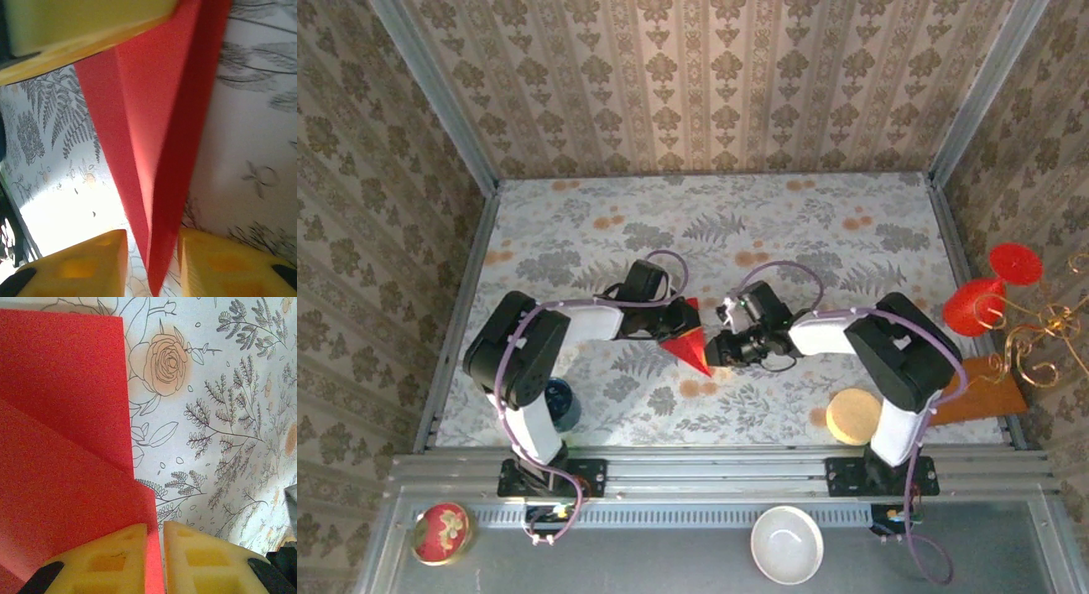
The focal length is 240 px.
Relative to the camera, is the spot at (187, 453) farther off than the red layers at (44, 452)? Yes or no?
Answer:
Yes.
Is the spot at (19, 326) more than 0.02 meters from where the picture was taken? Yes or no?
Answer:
Yes.
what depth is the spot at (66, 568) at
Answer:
0.061 meters, roughly.
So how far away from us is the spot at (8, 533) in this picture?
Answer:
Around 0.067 meters.
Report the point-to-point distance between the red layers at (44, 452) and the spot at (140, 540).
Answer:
Around 0.039 meters, point to point.
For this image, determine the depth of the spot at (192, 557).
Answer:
0.071 meters or so.
